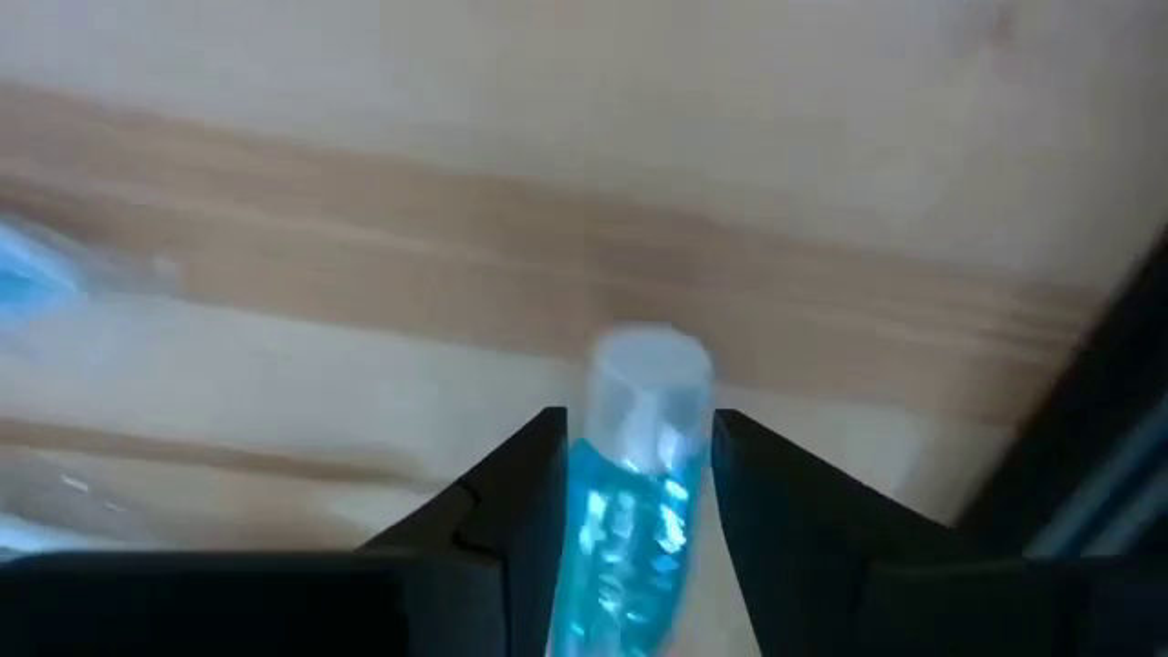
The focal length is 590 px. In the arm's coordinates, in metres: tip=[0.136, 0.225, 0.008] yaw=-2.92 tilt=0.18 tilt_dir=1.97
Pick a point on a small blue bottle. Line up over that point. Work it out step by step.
Small blue bottle: pixel (639, 457)
Where the gripper would land: (634, 404)
Error right in the picture ≈ 0.001 m
Error up in the picture ≈ -0.012 m
Picture right, in the arm's axes = (cos(yaw), sin(yaw)) = (cos(-2.92), sin(-2.92)) = (-0.976, -0.220)
Picture up, in the arm's axes = (-sin(yaw), cos(yaw)) = (0.220, -0.976)
Move = error right × picture right + error up × picture up = 0.001 × (-0.976, -0.220) + (-0.012) × (0.220, -0.976) = (-0.004, 0.011) m
Goal = tip + move = (0.136, 0.225) + (-0.004, 0.011) = (0.132, 0.236) m
Length of the move = √((-0.004)² + 0.011²) = 0.012 m
Already lined up (within 0.02 m)? 0.012 < 0.02, so yes
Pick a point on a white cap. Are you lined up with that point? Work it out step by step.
White cap: pixel (650, 385)
Where the gripper would land: (634, 404)
Error right in the picture ≈ 0.004 m
Error up in the picture ≈ 0.003 m
Picture right, in the arm's axes = (cos(yaw), sin(yaw)) = (cos(-2.92), sin(-2.92)) = (-0.976, -0.220)
Picture up, in the arm's axes = (-sin(yaw), cos(yaw)) = (0.220, -0.976)
Move = error right × picture right + error up × picture up = 0.004 × (-0.976, -0.220) + 0.003 × (0.220, -0.976) = (-0.003, -0.004) m
Goal = tip + move = (0.136, 0.225) + (-0.003, -0.004) = (0.133, 0.221) m
Length of the move = √((-0.003)² + (-0.004)²) = 0.005 m
Lined up (within 0.02 m)? 0.005 < 0.02, so yes
